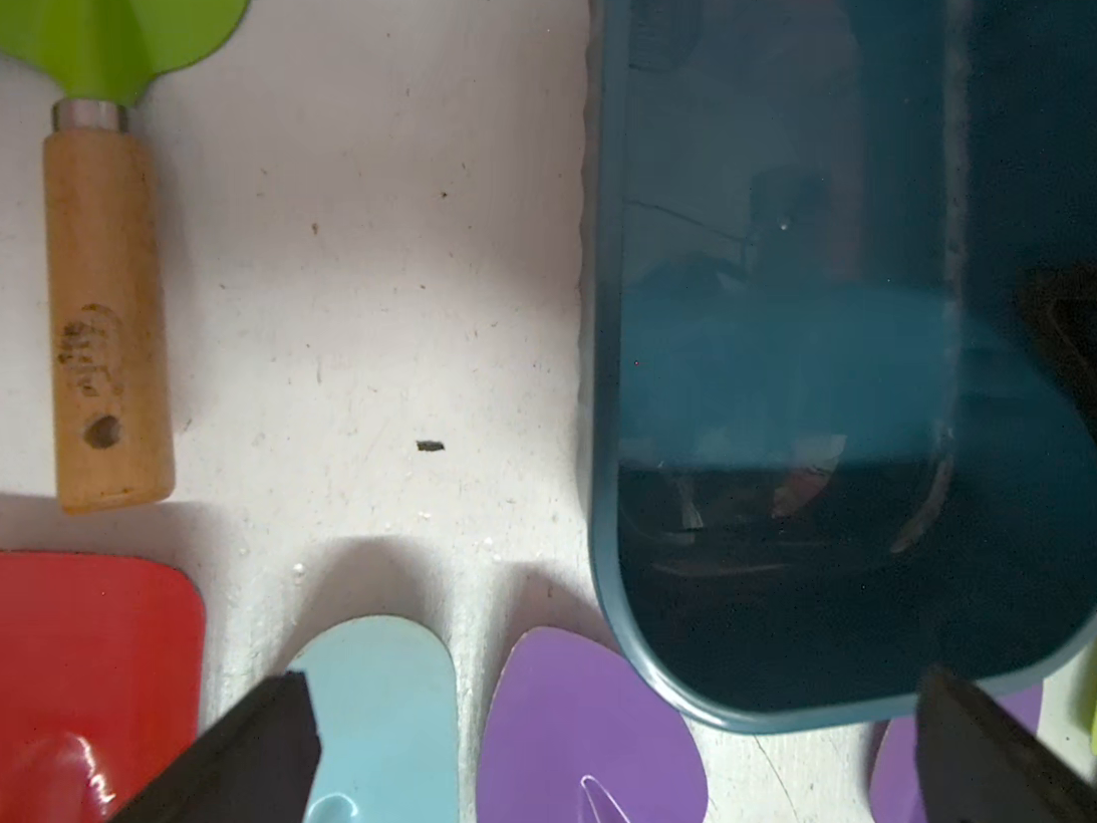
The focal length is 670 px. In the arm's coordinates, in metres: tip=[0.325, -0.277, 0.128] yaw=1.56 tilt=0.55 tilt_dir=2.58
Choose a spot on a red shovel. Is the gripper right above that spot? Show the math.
Red shovel: at (40, 653)
Going straight down, the gripper lands at: (493, 513)
Error right in the image ≈ -0.108 m
Error up in the image ≈ -0.020 m
Image right, in the arm's axes = (cos(yaw), sin(yaw)) = (cos(1.56), sin(1.56)) = (0.011, 1.000)
Image up, in the arm's axes = (-sin(yaw), cos(yaw)) = (-1.000, 0.011)
Move = error right × image right + error up × image up = -0.108 × (0.011, 1.000) + (-0.020) × (-1.000, 0.011) = (0.019, -0.108) m
Goal = tip + move = (0.325, -0.277) + (0.019, -0.108) = (0.344, -0.385) m
Distance to move = √(0.019² + (-0.108)²) = 0.110 m
Lined up (within 0.02 m)? 0.110 ≥ 0.02, so no
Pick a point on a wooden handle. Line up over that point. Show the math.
Wooden handle: at (100, 218)
Going straight down, the gripper lands at: (493, 513)
Error right in the image ≈ -0.091 m
Error up in the image ≈ 0.075 m
Image right, in the arm's axes = (cos(yaw), sin(yaw)) = (cos(1.56), sin(1.56)) = (0.011, 1.000)
Image up, in the arm's axes = (-sin(yaw), cos(yaw)) = (-1.000, 0.011)
Move = error right × image right + error up × image up = -0.091 × (0.011, 1.000) + 0.075 × (-1.000, 0.011) = (-0.076, -0.090) m
Goal = tip + move = (0.325, -0.277) + (-0.076, -0.090) = (0.249, -0.367) m
Distance to move = √((-0.076)² + (-0.090)²) = 0.118 m
Lined up to begin with (within 0.02 m)? 0.118 ≥ 0.02, so no
